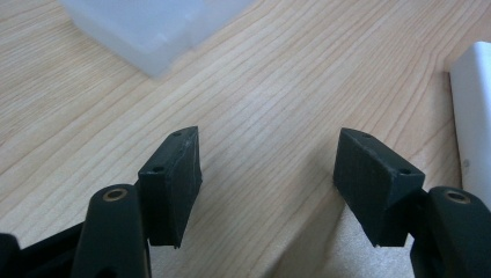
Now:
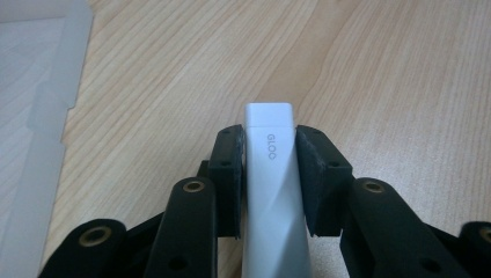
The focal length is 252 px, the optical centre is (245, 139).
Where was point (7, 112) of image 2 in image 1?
[238, 23]
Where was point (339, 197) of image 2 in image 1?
on the gripper
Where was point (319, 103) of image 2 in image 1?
out of view
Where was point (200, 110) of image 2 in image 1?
[401, 51]
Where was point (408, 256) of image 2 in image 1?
on the gripper
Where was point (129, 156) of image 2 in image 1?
[344, 72]
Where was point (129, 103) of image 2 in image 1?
[337, 35]
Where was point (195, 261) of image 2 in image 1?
on the gripper
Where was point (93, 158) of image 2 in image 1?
[313, 67]
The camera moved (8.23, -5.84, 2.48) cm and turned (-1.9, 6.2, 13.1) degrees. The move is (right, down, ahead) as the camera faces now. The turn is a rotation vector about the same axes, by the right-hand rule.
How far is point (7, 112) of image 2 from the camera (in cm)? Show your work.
Same point in image 1: (238, 23)
Lens distortion: small
With the camera's turn undone = (238, 23) rotated by (1.9, -6.2, -13.1) degrees = (182, 19)
Parallax in x = 182 - 7 = 175 px
Pixels from centre = 182 - 245 = -63 px
Depth = (focal length * move right - pixels from centre * move ahead) / parallax = (252 * 8.23 - (-63) * 2.48) / 175 = (2073.96 - (-156.24)) / 175 = 2230.2 / 175 = 12.7 cm
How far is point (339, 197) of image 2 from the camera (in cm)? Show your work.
Same point in image 1: it moves with the camera, so can't triangulate
Estimated depth: about 7.4 cm
